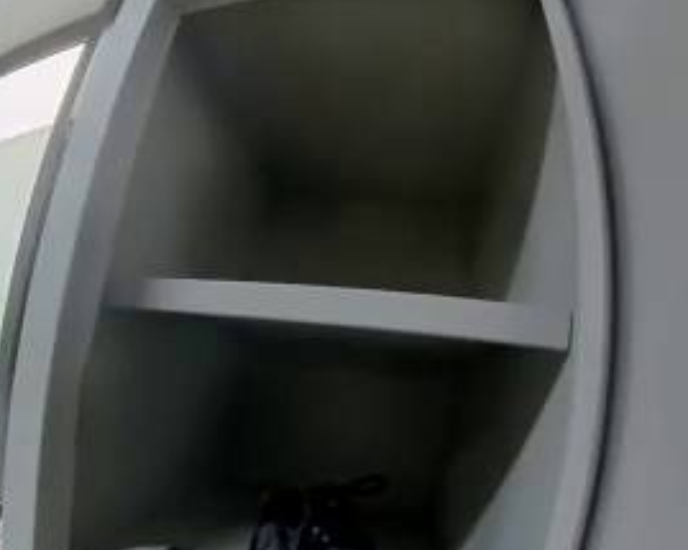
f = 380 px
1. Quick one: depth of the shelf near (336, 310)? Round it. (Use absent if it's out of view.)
Approximately 0.21m.
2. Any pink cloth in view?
Nope.
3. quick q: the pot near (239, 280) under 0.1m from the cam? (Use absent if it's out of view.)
absent
